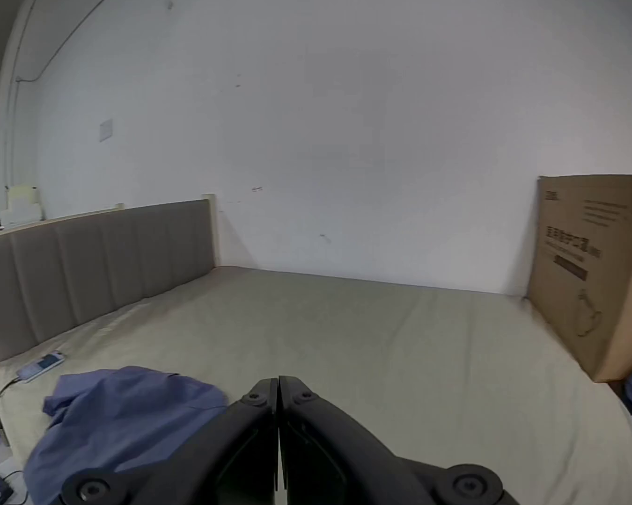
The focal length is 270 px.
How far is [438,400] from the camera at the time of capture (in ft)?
1.411

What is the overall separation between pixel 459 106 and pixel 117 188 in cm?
214.5

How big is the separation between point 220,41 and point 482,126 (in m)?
1.351

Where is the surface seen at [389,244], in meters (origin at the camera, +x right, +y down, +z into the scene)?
(0.311, -0.034, 1.099)

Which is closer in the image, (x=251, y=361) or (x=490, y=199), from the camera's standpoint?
(x=251, y=361)

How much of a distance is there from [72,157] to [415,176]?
9.314ft

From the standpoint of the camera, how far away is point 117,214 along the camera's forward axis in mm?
768

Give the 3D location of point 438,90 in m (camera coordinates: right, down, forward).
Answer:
(0.512, -0.652, 0.884)

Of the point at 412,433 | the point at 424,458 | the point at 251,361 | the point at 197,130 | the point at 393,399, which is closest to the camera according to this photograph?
the point at 424,458

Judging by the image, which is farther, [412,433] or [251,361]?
[251,361]

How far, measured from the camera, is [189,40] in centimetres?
114.0

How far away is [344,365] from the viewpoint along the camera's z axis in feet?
1.827

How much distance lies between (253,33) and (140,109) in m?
0.922

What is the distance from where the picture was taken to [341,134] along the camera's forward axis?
3.461ft

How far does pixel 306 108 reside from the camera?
107.0 centimetres

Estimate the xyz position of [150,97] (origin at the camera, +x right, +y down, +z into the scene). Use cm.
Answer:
(-103.1, -103.2, 130.9)

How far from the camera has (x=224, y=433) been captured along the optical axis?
6.1cm

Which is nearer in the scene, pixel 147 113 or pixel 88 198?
pixel 147 113

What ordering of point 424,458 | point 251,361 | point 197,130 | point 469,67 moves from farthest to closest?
point 197,130 → point 469,67 → point 251,361 → point 424,458

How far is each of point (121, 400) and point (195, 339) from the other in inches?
11.72

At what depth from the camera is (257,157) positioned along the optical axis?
1.194 m

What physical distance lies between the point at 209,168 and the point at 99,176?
4.047ft

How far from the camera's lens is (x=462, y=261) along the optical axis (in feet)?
3.321
